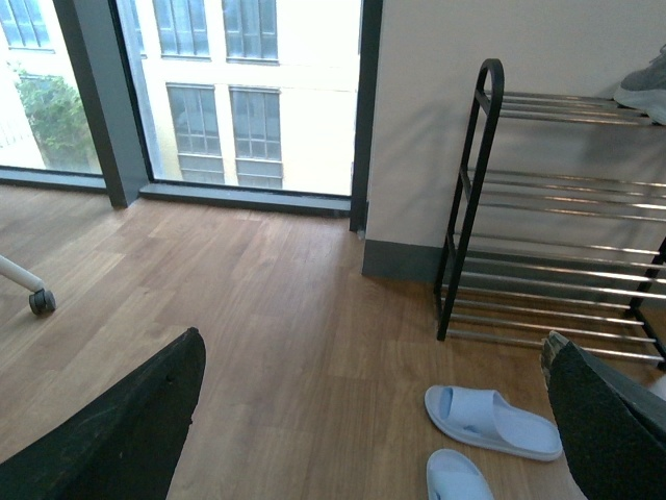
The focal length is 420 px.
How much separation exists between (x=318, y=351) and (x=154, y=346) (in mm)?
341

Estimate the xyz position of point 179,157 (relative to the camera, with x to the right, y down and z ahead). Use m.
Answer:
(-0.523, -0.336, 1.419)

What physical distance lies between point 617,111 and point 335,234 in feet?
2.412

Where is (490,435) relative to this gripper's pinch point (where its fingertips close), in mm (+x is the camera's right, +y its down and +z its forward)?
(237, 258, 540)

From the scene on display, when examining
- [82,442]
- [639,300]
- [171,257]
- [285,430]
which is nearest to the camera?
[82,442]

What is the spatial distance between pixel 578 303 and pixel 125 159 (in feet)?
4.389

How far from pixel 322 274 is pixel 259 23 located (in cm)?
71.4

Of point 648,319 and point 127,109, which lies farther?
point 127,109

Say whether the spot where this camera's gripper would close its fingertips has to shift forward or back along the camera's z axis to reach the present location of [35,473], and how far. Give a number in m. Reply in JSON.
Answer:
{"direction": "back", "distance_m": 0.044}

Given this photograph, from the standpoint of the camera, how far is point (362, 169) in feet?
3.593

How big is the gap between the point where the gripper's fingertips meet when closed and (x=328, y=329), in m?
0.794

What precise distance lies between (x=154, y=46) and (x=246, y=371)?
1022mm

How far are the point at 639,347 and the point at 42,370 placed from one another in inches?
46.65

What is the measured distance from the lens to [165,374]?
3.18 inches

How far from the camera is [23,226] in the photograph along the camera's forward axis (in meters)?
1.260

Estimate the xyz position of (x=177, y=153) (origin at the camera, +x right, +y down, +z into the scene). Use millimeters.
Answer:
(-528, -348, 1412)

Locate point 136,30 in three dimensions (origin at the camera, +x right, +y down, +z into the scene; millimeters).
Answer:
(-578, -666, 1218)

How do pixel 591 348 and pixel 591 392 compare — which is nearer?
pixel 591 392

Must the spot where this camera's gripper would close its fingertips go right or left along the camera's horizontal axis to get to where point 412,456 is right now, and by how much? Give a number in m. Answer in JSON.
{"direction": "right", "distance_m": 0.120}

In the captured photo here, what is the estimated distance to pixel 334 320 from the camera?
90.8 centimetres

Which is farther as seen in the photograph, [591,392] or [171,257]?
[171,257]

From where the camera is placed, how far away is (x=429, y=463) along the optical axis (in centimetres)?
60.2

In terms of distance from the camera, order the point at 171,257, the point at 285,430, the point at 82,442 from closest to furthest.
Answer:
the point at 82,442 < the point at 285,430 < the point at 171,257

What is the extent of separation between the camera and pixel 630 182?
30.13 inches

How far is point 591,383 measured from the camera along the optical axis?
3.16 inches

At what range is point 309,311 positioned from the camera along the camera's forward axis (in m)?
0.933

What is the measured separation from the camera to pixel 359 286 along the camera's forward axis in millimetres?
1005
